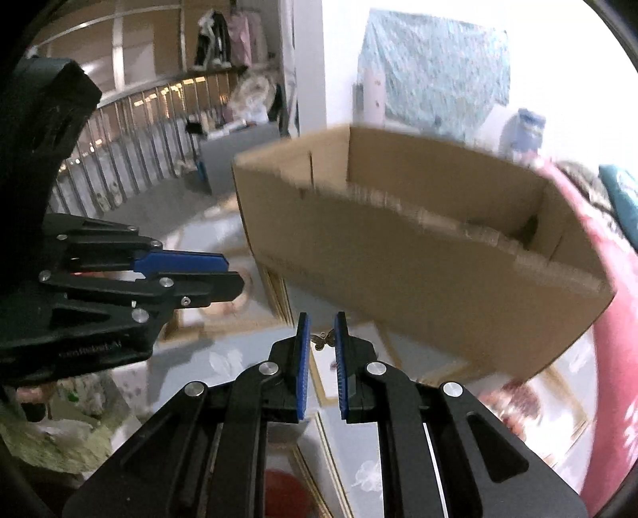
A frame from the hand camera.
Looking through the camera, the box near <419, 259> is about 13.8 cm away.
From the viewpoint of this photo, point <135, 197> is 172.6 cm away.
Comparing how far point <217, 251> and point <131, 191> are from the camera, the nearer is point <217, 251>.
